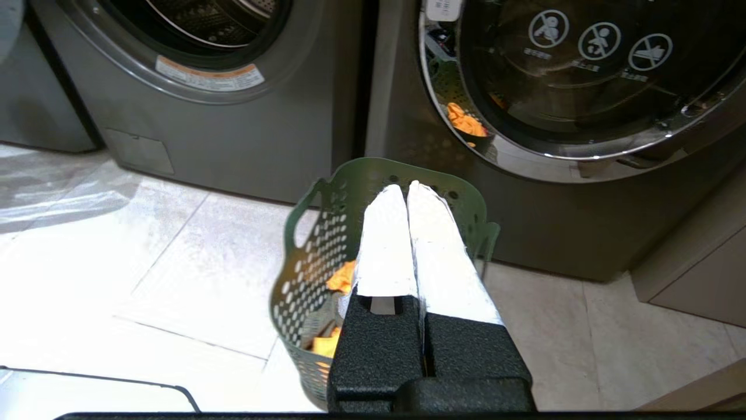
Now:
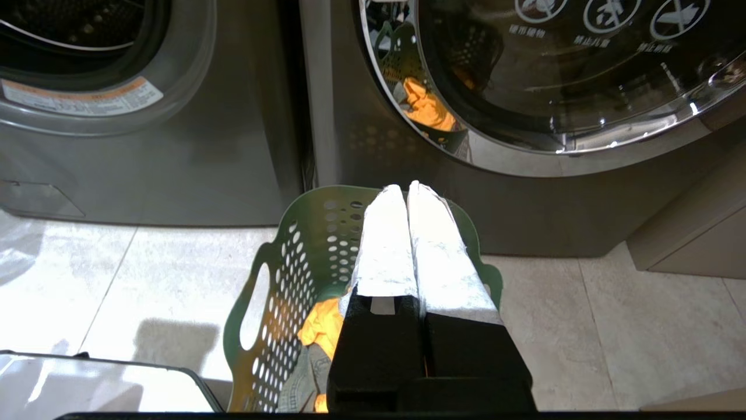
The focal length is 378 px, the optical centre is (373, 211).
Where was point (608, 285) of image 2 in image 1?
[608, 308]
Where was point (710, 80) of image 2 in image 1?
[682, 112]
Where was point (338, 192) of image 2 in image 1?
[380, 165]
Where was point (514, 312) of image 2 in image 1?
[516, 314]
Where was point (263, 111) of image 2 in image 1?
[334, 101]
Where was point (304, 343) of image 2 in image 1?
[331, 288]
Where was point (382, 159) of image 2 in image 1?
[419, 151]
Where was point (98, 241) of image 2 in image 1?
[178, 197]
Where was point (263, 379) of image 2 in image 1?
[300, 287]
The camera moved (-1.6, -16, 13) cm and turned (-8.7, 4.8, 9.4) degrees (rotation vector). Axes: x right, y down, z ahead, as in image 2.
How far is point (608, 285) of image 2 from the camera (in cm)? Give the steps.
Match in image 1: (608, 308)
Lens distortion: small
Corrected for the turn = (608, 308) rotated by (8.7, -4.8, -9.4) degrees = (570, 212)
Shift in y = 212 − 285 = -73 px
Pixels from centre = 212 − 211 = 1 px
Depth = (focal length × move down − pixels from centre × move ahead) ÷ shift = (378 × (-16) − 1 × 13) ÷ (-73) = (-6048 − 13) ÷ (-73) = -6061 ÷ (-73) = 83.0 cm
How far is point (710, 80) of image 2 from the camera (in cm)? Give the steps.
Match in image 1: (682, 112)
Lens distortion: small
Corrected for the turn = (682, 112) rotated by (8.7, -4.8, -9.4) degrees = (625, 8)
Shift in x = 625 − 710 = -85 px
Pixels from centre = 625 − 373 = 252 px
Depth = (focal length × move right − pixels from centre × move ahead) ÷ shift = (378 × (-1.6) − 252 × 13) ÷ (-85) = (-604.8 − 3276) ÷ (-85) = -3880.8 ÷ (-85) = 45.7 cm
